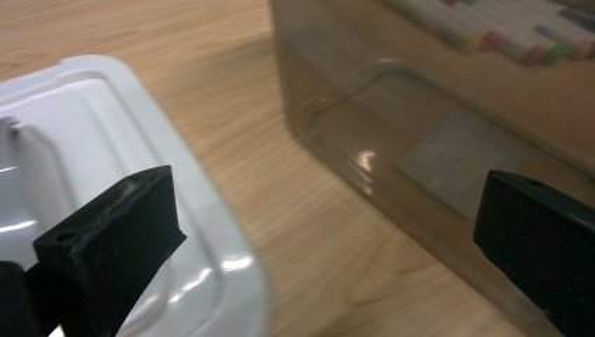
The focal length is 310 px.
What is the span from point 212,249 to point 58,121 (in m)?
0.144

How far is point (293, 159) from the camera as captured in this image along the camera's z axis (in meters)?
0.187

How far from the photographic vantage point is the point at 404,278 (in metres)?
0.147

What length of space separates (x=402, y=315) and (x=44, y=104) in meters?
0.258

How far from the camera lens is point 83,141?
0.626 feet

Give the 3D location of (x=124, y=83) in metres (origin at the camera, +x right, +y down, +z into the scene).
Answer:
(-0.126, -0.062, 0.220)

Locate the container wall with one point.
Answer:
(421, 141)

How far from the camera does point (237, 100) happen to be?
217 mm

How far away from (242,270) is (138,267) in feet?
0.264

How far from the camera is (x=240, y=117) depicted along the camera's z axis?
0.678 feet

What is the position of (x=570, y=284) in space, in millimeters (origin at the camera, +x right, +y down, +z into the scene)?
(56, 24, 63)

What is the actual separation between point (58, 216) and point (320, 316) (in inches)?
5.65

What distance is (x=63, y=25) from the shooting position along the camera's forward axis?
0.884ft

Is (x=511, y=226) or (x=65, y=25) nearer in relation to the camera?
(x=511, y=226)

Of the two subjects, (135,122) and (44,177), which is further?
(135,122)

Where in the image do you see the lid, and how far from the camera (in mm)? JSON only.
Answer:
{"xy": [105, 132], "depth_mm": 196}

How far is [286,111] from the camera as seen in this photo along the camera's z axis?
21.1 centimetres

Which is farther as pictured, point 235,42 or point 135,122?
point 235,42

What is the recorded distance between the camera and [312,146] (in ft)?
0.634
